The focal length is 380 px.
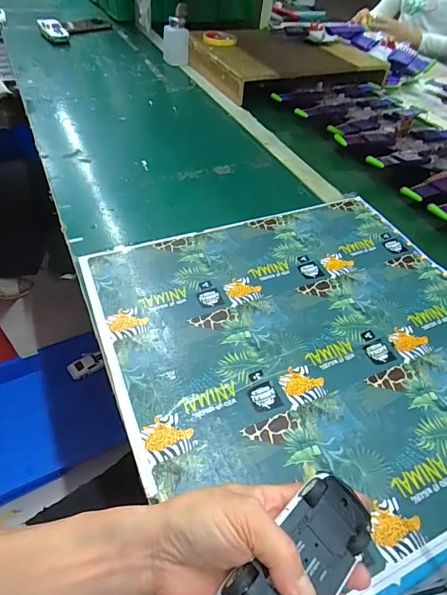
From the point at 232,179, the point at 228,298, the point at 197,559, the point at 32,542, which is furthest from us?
the point at 232,179

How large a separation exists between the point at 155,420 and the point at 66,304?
1.074 meters

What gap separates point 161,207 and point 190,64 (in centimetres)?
57.4

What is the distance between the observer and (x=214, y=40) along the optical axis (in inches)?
35.43

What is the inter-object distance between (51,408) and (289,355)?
0.985m

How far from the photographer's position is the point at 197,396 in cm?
37.7

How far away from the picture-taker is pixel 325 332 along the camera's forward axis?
1.446 feet

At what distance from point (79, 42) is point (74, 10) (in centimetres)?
56.5

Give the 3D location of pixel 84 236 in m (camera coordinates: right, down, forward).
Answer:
(-0.196, -0.085, 0.540)

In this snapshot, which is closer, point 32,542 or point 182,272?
point 32,542

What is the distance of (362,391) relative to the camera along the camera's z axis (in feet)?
1.289

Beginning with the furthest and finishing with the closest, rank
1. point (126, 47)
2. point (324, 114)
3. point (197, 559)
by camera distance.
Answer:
point (126, 47) > point (324, 114) > point (197, 559)

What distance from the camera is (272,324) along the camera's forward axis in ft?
1.465

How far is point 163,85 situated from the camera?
0.910 metres

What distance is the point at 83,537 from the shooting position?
25.0 centimetres

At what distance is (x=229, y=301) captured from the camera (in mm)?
464

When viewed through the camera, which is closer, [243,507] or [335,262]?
[243,507]

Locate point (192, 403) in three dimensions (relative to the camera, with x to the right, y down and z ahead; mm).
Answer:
(-30, 103, 374)

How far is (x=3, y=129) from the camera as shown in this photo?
1.277 metres

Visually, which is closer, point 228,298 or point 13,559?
point 13,559

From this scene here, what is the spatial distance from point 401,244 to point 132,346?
0.405 m

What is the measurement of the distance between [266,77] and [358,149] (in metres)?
0.268

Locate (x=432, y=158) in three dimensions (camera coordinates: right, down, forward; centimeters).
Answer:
(37.2, -24.8, 68.3)
